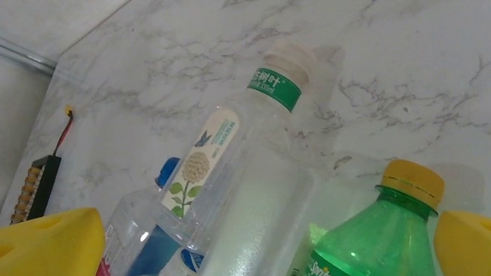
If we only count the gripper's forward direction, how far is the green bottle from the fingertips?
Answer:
35 millimetres
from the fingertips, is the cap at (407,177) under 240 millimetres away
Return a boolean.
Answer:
true
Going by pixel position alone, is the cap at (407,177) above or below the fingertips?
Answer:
above
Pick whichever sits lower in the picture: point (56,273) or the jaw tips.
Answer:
point (56,273)
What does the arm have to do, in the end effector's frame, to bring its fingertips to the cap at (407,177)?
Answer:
69 millimetres right, 34 millimetres down and 67 millimetres forward
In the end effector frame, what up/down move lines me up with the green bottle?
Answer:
53 millimetres down
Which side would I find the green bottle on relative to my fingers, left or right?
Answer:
right
